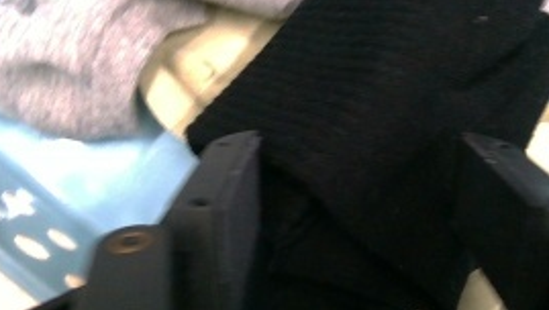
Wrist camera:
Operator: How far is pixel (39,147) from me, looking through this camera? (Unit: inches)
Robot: The depth is 6.0 inches.
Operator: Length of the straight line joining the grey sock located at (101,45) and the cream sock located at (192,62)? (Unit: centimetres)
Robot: approx 2.8 centimetres
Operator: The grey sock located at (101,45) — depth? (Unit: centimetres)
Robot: The grey sock located at (101,45) sits about 13.3 centimetres away.
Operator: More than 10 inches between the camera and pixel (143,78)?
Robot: No.
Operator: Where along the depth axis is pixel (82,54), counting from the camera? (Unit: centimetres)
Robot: Roughly 13.2 centimetres.
